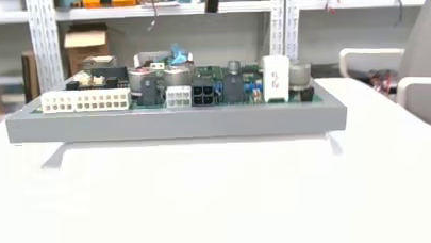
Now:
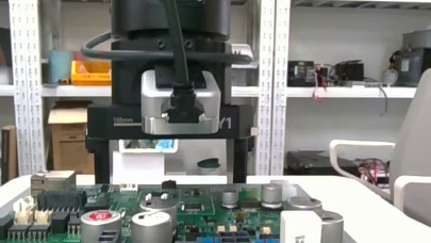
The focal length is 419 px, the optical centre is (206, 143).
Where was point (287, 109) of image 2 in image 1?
[300, 22]
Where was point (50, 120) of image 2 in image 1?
[66, 44]
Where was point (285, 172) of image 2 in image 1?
hidden
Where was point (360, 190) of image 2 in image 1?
[360, 88]
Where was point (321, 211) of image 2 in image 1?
[294, 62]
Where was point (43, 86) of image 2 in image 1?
[56, 10]
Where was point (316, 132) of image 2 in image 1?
[330, 45]
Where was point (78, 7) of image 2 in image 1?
out of view
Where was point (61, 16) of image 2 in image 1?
out of view
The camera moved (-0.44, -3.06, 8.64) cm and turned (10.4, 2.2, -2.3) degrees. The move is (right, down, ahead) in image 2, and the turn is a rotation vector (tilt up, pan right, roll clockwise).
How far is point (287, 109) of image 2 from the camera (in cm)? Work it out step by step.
Same point in image 1: (300, 22)
Lens distortion: small
Corrected for the turn = (300, 22) rotated by (-10.4, -2.2, 2.3) degrees = (283, 105)
Parallax in x = 283 - 287 = -4 px, too small to triangulate
Depth by eye ≈ 271.6 cm
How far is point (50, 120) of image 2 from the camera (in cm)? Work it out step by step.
Same point in image 1: (66, 44)
Lens distortion: small
Corrected for the turn = (66, 44) rotated by (-10.4, -2.2, 2.3) degrees = (54, 115)
Parallax in y = 115 - 120 = -5 px, too small to triangulate
Depth by eye ≈ 233.0 cm
